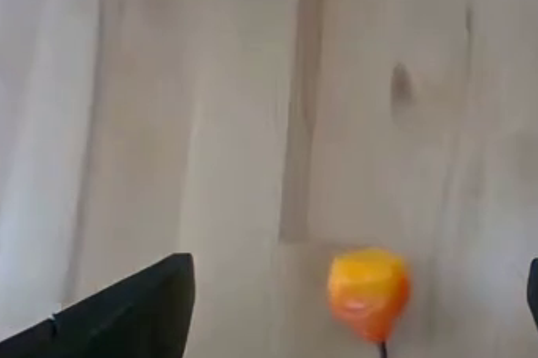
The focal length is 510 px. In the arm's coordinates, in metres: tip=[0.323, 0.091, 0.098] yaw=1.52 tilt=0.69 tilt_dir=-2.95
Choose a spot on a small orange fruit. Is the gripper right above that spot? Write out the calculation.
Small orange fruit: at (367, 291)
Going straight down, the gripper lands at: (386, 305)
Error right in the image ≈ -0.006 m
Error up in the image ≈ 0.005 m
Image right, in the arm's axes = (cos(yaw), sin(yaw)) = (cos(1.52), sin(1.52)) = (0.051, 0.999)
Image up, in the arm's axes = (-sin(yaw), cos(yaw)) = (-0.999, 0.051)
Move = error right × image right + error up × image up = -0.006 × (0.051, 0.999) + 0.005 × (-0.999, 0.051) = (-0.005, -0.006) m
New position = tip + move = (0.323, 0.091) + (-0.005, -0.006) = (0.318, 0.085) m
Length of the move = √((-0.005)² + (-0.006)²) = 0.008 m
Lined up (within 0.02 m)? 0.008 < 0.02, so yes
